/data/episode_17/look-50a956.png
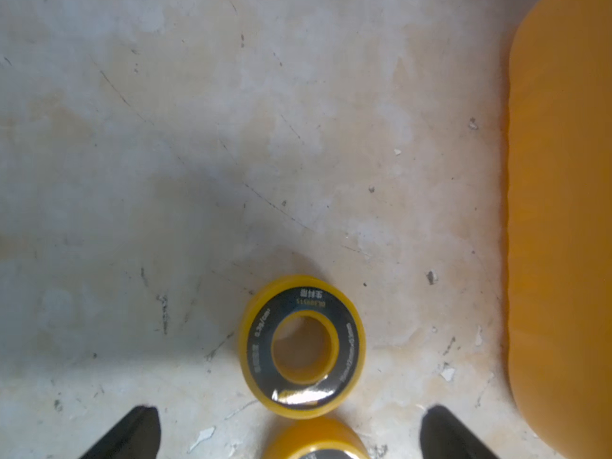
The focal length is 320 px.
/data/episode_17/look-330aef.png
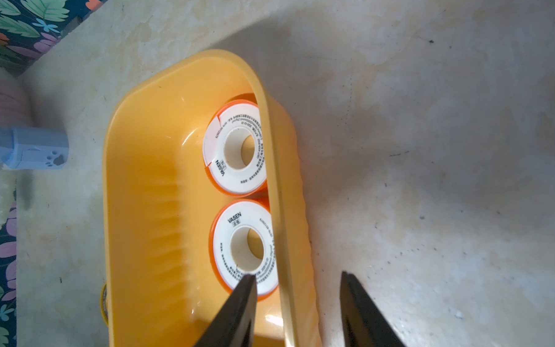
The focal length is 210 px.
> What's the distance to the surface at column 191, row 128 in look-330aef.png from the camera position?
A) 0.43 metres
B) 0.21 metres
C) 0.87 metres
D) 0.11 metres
B
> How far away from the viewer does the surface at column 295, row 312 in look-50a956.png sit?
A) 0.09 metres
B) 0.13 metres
B
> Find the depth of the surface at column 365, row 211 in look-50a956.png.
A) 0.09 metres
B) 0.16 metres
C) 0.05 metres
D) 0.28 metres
B
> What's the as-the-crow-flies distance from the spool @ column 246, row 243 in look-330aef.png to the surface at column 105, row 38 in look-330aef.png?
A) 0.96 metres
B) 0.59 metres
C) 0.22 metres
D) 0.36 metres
D
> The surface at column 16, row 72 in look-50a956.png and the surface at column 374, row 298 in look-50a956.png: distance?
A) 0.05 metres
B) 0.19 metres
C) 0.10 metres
B
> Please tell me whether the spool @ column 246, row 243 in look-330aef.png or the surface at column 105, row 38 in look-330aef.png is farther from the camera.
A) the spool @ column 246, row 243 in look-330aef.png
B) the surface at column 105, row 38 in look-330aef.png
B
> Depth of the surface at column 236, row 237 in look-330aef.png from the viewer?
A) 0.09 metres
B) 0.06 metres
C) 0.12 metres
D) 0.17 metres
D
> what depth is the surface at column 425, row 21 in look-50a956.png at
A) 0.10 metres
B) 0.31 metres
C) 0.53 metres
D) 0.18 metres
D
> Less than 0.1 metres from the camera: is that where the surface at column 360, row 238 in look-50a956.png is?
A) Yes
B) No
B
